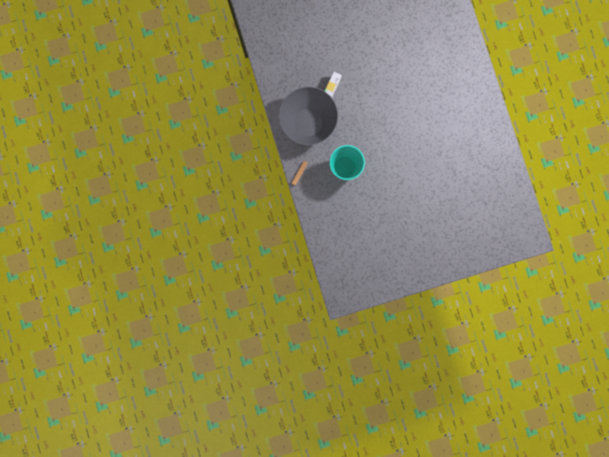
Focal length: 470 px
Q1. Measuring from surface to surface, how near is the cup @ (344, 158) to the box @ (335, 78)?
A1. 5.4 inches.

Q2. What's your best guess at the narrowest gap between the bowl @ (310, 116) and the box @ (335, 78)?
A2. 0.5 inches.

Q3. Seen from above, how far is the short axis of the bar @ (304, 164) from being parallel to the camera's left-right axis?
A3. 29 degrees.

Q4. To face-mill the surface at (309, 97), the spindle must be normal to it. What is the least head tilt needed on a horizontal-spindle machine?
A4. 33 degrees.

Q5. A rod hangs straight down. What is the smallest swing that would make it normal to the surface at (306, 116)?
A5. 0 degrees.

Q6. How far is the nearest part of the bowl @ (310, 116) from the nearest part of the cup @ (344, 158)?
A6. 1.4 inches.

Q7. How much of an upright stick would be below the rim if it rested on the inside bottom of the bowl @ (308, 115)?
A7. 2.4 inches.

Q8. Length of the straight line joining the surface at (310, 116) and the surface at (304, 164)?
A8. 5.0 inches.

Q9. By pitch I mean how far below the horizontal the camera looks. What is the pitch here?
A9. 88 degrees.

